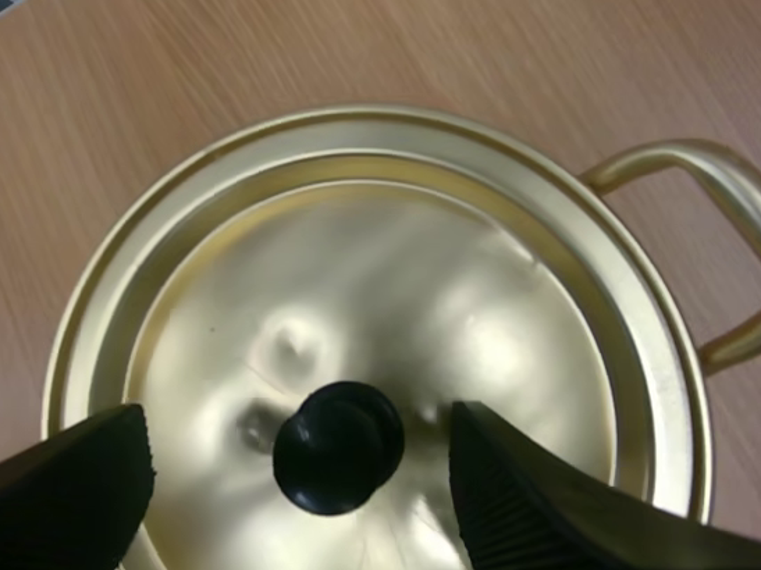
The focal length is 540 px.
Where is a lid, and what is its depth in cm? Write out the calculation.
Position in the image: (398, 250)
Edge pixels: (52, 363), (693, 363)
Size in pixels = 693 - 52 = 641 px
Physical size ≈ 17.4 cm
Distance = focal length × physical size / size in pixels = 540 × 17.4 / 641 = 14.7 cm
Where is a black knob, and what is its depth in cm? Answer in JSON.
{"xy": [340, 445], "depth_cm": 11.4}
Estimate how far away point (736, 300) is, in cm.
18.9
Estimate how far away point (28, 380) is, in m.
0.242
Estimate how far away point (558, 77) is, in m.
0.207
